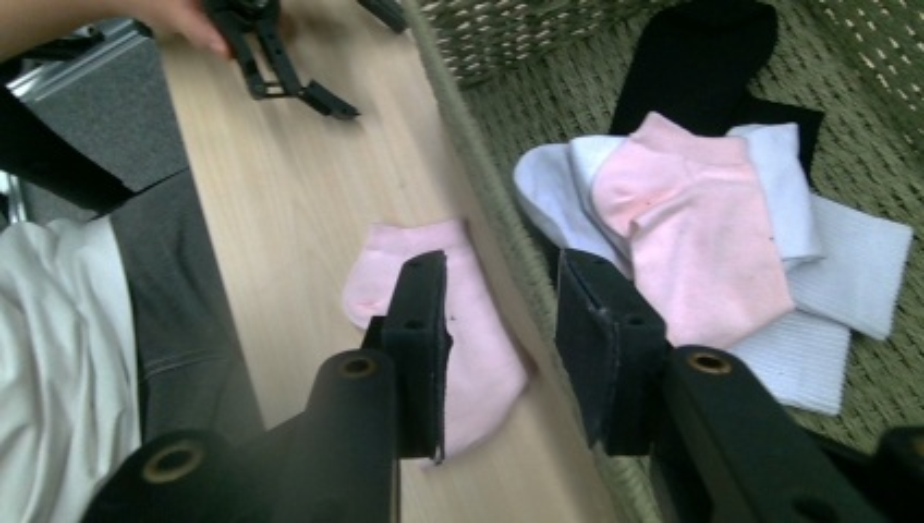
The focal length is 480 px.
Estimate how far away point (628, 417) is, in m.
0.076
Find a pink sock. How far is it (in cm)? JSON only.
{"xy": [678, 192], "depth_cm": 26.5}
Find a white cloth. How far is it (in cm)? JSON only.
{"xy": [68, 380], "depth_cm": 36.4}
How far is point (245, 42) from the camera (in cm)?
30.3
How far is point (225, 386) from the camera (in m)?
0.432
